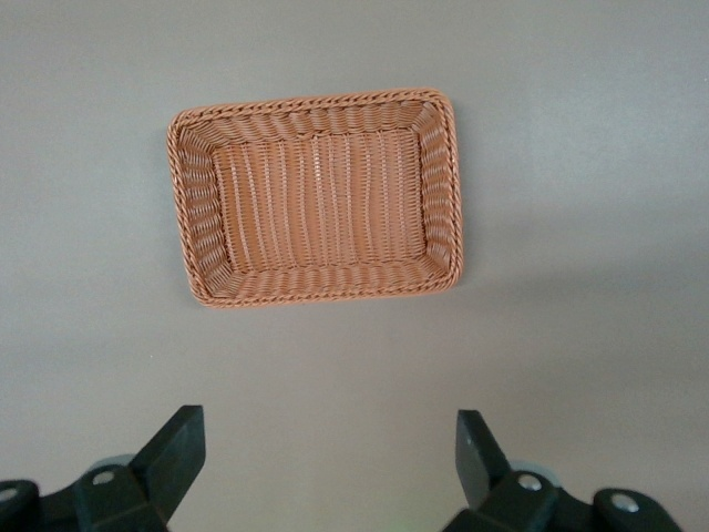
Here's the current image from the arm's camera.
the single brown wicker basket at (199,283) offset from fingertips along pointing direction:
379 mm.
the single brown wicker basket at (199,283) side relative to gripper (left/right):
Left.
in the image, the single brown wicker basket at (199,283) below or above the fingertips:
Above.
